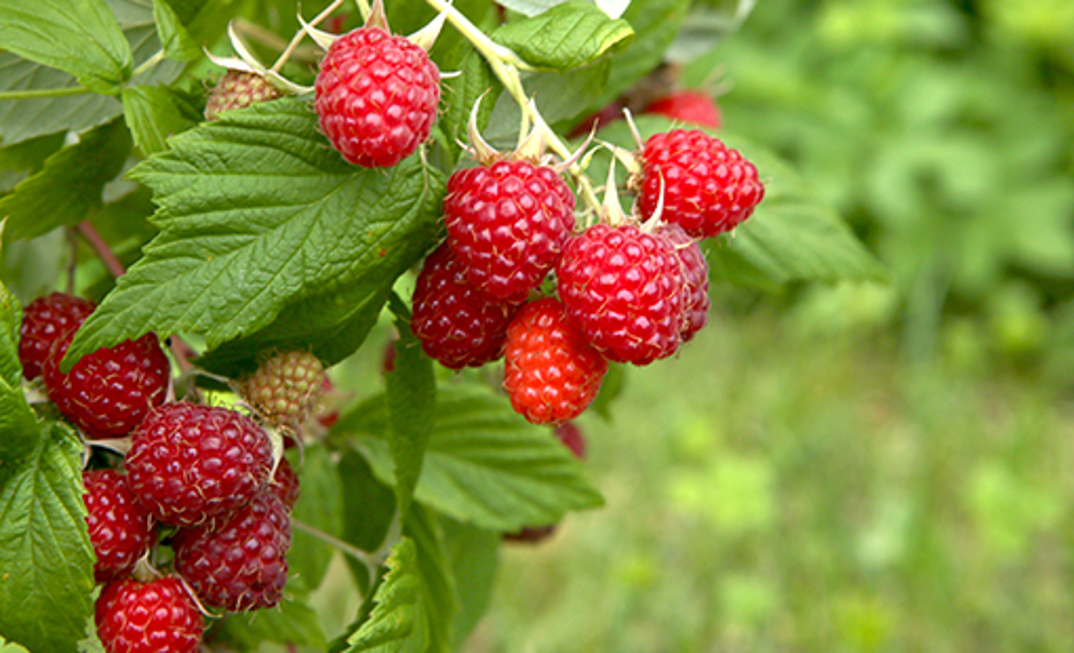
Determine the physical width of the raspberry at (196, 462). 0.021 m
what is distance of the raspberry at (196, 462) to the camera 0.221 m
